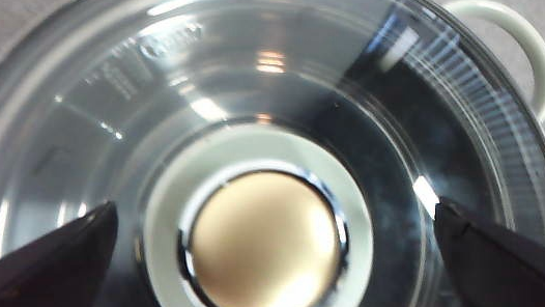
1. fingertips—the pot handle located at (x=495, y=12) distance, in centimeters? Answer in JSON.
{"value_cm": 16.6}
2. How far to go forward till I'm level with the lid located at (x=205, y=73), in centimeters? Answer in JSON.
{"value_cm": 10.2}
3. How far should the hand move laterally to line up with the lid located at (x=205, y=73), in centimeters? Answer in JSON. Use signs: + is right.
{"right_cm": -3.4}
